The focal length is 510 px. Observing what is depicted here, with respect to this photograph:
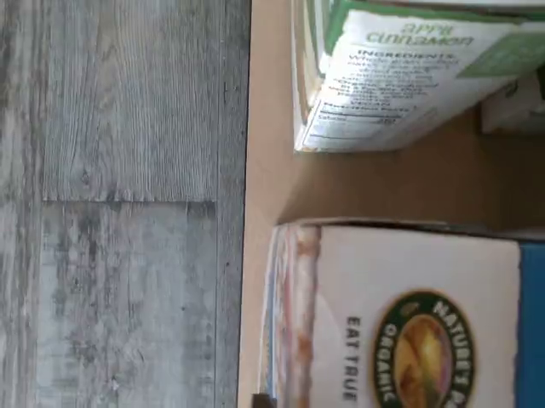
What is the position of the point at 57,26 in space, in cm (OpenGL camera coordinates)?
(-17.2, 14.5, -40.0)

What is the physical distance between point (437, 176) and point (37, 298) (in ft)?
0.98

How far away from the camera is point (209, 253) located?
389 mm

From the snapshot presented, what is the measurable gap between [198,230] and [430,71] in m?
0.27

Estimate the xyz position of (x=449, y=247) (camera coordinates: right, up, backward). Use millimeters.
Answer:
(35, -7, -106)

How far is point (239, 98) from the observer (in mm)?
395

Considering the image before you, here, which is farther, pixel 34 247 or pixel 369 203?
pixel 34 247

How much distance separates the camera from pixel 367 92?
16.9 centimetres

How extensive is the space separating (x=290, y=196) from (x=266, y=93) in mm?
65

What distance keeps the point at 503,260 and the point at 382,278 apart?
0.03 m

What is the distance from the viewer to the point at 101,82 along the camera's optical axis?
39.7 centimetres

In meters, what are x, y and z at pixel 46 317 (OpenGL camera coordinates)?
(-0.175, -0.078, -0.387)

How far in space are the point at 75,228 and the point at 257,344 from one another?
0.18m

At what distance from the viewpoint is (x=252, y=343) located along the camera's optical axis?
1.003 feet

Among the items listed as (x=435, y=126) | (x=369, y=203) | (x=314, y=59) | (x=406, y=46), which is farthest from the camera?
(x=369, y=203)

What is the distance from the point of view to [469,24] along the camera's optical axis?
0.375 feet

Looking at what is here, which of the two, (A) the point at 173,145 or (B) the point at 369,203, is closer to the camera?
(B) the point at 369,203

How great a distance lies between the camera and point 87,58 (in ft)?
1.31

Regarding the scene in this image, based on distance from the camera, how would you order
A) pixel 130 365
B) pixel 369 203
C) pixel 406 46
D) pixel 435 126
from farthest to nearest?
1. pixel 130 365
2. pixel 369 203
3. pixel 435 126
4. pixel 406 46

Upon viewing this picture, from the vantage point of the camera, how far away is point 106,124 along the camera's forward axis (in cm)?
39.5

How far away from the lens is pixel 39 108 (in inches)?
15.62

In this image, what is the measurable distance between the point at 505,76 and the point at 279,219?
175 mm

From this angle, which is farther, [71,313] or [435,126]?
[71,313]
